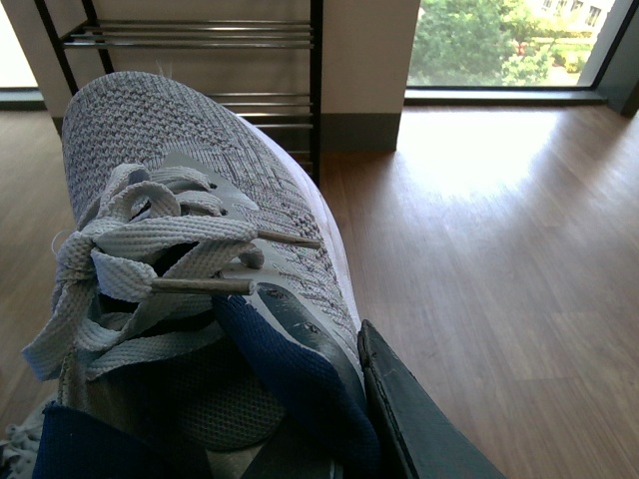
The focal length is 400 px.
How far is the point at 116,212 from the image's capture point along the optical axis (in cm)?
8.9

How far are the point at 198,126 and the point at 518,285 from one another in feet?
2.505

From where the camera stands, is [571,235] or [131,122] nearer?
[131,122]

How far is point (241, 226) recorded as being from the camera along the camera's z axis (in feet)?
0.268

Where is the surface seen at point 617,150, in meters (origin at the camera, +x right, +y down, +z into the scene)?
(0.930, -0.294, 1.228)

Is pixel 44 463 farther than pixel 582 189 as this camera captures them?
No

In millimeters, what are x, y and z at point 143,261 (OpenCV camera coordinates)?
(-35, 4, 79)

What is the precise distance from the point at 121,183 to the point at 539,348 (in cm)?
73.2

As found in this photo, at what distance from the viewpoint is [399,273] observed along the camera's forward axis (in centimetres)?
78.2

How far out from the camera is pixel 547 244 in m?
0.865

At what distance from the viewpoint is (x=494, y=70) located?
1443mm

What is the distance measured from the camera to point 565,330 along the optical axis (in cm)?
69.6

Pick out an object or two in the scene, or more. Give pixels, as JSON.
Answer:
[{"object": "window", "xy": [499, 41]}]

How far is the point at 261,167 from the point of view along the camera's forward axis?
0.146 metres

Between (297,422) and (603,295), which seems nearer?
(297,422)

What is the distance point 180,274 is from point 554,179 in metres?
1.222

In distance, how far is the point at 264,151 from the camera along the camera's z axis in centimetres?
15.4
